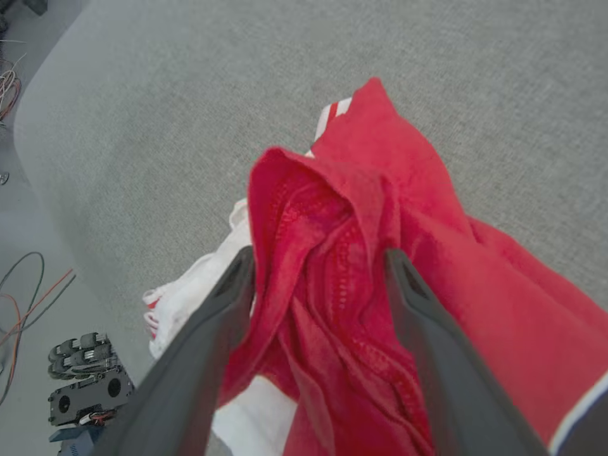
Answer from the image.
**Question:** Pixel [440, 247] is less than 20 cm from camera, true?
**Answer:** Yes.

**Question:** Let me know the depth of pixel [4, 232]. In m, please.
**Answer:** Roughly 1.109 m.

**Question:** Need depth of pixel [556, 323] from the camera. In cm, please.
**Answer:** Close to 9.4 cm.

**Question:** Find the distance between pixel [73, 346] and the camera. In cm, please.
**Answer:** It's 46.7 cm away.

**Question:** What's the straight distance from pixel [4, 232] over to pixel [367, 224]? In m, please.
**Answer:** About 1.499 m apart.

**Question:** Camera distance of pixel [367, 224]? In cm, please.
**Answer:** Pixel [367, 224] sits about 10.4 cm away.

